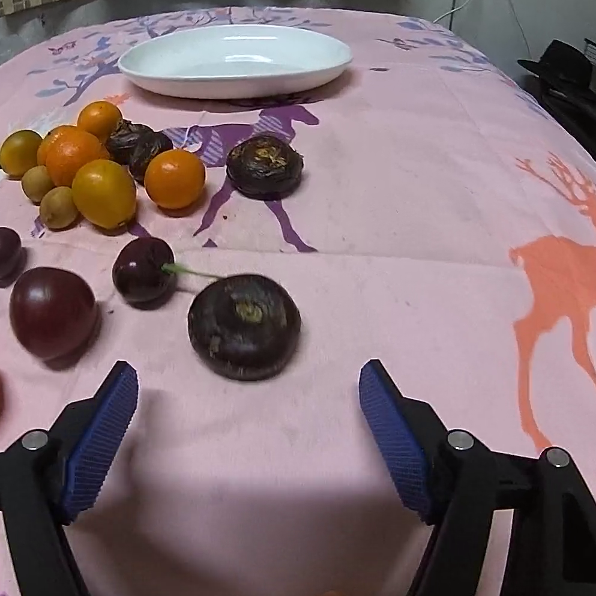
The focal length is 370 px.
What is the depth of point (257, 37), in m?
0.430
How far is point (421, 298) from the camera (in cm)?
15.7
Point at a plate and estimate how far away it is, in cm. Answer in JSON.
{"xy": [225, 60], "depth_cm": 39.9}
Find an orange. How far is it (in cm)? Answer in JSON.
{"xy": [175, 174], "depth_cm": 19.3}
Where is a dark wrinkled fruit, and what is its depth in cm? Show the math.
Position in the image: (242, 320)
Edge pixels: (188, 327), (299, 327)
Size in the image = 299 - 188 = 111 px
Real size ~ 4.2 cm
Depth = focal length * real size / size in the image = 370 * 4.2 / 111 = 14.0 cm
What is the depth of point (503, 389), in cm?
12.2
